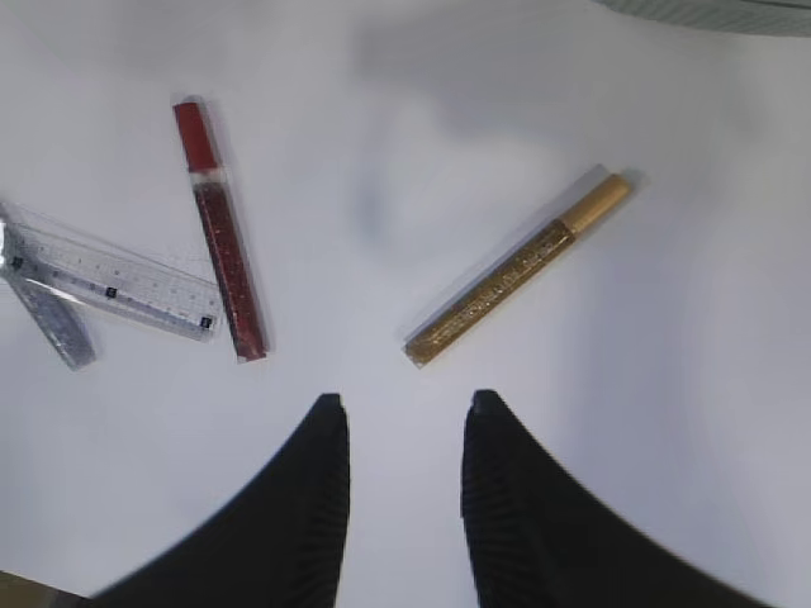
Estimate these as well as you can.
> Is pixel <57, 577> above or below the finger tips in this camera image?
Pixel <57, 577> appears below the finger tips in the camera image.
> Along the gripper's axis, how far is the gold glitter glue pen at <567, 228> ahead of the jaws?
The approach-axis offset between the TCP and the gold glitter glue pen at <567, 228> is 169 millimetres.
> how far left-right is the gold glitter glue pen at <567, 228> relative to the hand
The horizontal offset in the image from the tool tip to the gold glitter glue pen at <567, 228> is 79 millimetres right.
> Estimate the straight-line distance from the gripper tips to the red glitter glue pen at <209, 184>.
Measured at the fingertips, my distance to the red glitter glue pen at <209, 184> is 225 millimetres.
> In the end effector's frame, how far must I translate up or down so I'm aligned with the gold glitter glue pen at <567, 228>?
For the arm to point straight at the gold glitter glue pen at <567, 228>, its up/down shift in the gripper's own frame is 24 millimetres down.
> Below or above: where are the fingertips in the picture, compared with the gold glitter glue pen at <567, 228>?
In the picture, the fingertips are below the gold glitter glue pen at <567, 228>.
